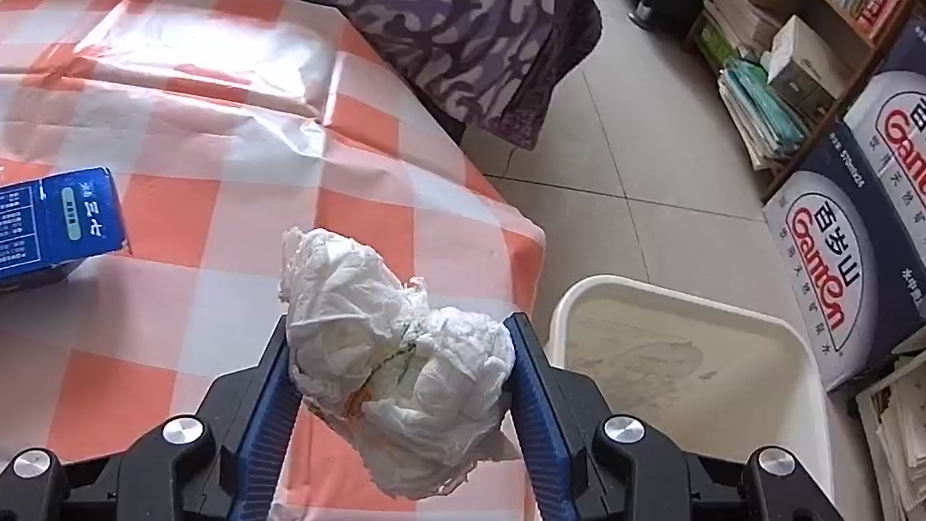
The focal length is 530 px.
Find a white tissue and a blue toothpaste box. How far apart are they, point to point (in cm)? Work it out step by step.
White tissue: at (407, 381), depth ≈ 9.5 cm
Blue toothpaste box: at (11, 238), depth ≈ 19.8 cm
Gap across the image ≈ 18.6 cm
Depth gap = 19.8 - 9.5 = 10.3 cm
Straight-line distance = √(gap across the image² + depth gap²) = √(18.6² + 10.3²) = 21.3 cm
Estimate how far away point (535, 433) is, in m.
0.086
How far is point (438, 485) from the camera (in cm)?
9.5
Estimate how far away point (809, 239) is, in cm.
67.2
